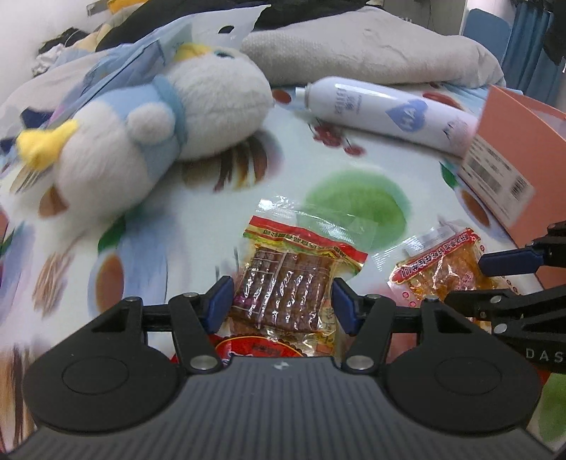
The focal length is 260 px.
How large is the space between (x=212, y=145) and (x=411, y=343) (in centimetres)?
21.1

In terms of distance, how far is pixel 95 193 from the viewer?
0.141 m

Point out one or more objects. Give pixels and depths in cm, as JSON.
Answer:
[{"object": "grey folded blanket", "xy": [353, 46], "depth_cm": 36.2}, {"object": "white spray bottle", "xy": [381, 113], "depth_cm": 26.1}, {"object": "fruit-print sheet", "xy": [353, 202], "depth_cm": 21.4}, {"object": "brown snack packet", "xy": [286, 280], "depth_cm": 15.5}, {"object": "orange snack packet", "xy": [438, 269], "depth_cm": 17.0}]

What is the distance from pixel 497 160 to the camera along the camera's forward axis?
194 millimetres

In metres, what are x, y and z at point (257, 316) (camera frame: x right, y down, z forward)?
(-0.014, 0.052, 0.140)

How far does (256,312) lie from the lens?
141 mm

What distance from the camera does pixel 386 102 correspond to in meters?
0.256

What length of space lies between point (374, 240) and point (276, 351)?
0.358ft

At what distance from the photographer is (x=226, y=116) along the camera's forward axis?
0.654 feet

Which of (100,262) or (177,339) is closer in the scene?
(177,339)

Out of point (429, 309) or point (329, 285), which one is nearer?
point (429, 309)

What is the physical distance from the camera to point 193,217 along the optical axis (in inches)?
7.83

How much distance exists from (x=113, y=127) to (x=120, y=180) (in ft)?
0.116

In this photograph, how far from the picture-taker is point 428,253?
18.1 cm

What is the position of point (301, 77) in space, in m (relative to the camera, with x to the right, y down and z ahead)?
(0.029, -0.216, 0.355)

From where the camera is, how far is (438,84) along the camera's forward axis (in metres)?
0.448

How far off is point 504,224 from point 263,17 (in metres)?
0.519

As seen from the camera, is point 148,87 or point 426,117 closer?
point 148,87
